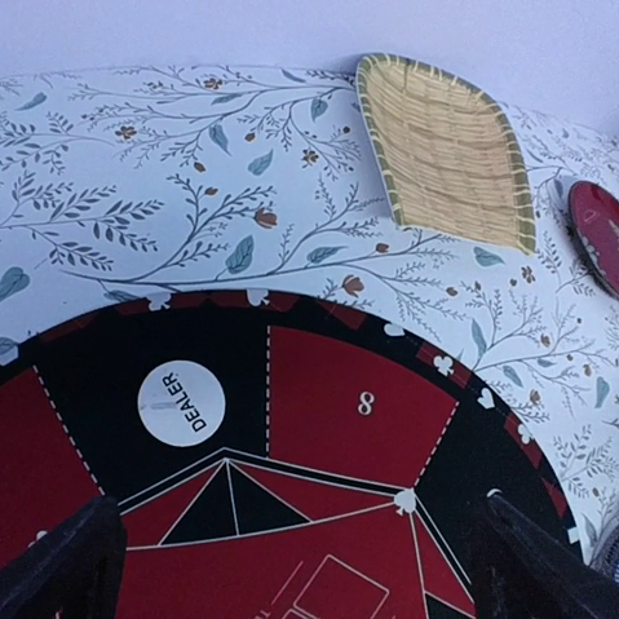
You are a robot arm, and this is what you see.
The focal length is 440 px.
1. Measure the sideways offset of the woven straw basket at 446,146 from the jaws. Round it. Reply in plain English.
To line the gripper up with the woven straw basket at 446,146, it needs to move 14 cm to the right.
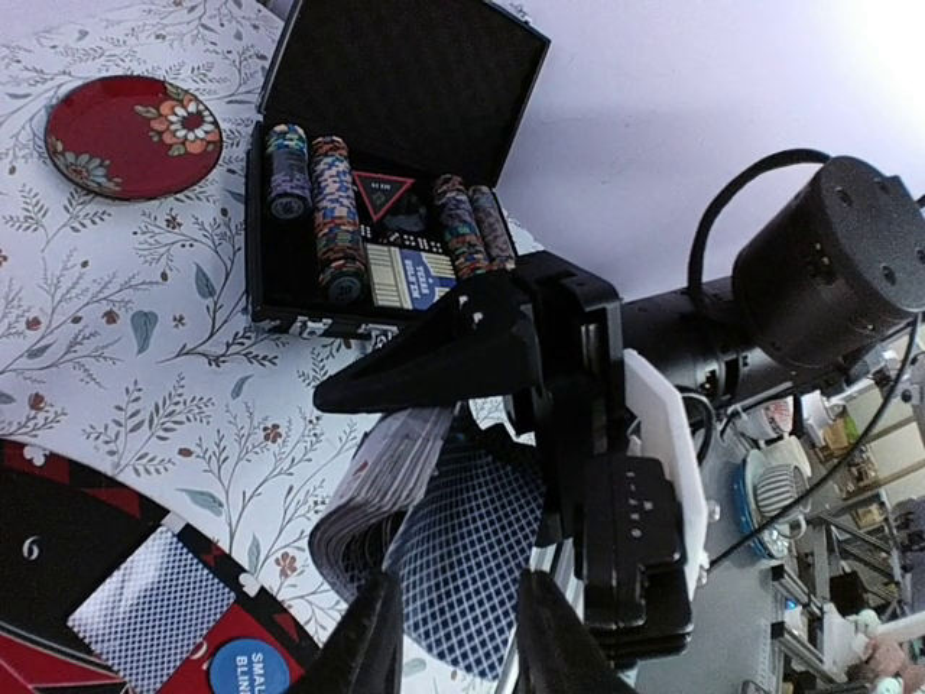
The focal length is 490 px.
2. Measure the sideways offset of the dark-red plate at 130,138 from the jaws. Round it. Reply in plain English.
To line the gripper up with the dark-red plate at 130,138, it needs to move 28 cm to the left.
